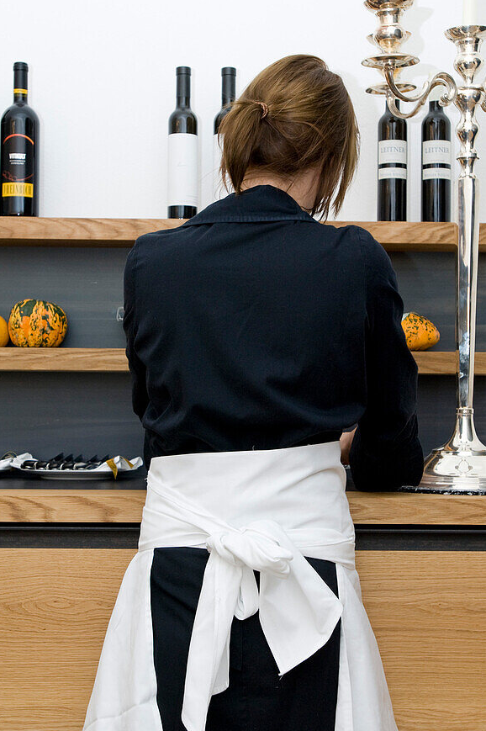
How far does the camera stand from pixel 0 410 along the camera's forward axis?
1.75 metres

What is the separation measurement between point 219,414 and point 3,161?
1.03 m

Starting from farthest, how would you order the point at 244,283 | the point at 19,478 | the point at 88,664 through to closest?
1. the point at 19,478
2. the point at 88,664
3. the point at 244,283

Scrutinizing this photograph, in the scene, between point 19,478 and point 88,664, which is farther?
point 19,478

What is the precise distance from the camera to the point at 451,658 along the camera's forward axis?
45.8 inches

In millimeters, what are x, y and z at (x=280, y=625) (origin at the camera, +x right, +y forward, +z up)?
(40, 855, -279)

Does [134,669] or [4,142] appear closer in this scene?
[134,669]

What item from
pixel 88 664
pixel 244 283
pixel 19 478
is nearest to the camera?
pixel 244 283

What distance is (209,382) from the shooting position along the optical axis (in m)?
0.83

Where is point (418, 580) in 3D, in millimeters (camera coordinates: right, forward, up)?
(258, 1173, -315)

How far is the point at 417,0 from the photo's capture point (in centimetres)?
183

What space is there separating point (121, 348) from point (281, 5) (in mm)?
858

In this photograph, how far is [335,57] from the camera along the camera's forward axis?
1.83 metres

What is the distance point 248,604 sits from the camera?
86cm

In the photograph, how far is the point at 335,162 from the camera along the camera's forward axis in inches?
35.8

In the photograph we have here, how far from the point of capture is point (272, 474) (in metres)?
0.88

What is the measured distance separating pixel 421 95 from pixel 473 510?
64 cm

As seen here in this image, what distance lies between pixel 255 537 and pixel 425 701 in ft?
1.65

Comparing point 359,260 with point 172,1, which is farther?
point 172,1

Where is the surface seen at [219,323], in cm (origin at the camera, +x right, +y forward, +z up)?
(-2, 83, 4)

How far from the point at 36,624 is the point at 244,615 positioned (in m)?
0.46

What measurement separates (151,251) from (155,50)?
1.09 metres

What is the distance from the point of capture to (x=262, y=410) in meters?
0.83
